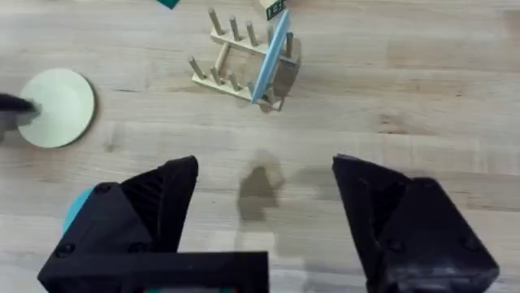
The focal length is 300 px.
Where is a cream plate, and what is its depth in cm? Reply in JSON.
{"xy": [58, 92], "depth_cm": 43.0}
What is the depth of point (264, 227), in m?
0.382
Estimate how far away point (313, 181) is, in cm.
38.8
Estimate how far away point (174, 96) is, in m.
0.419
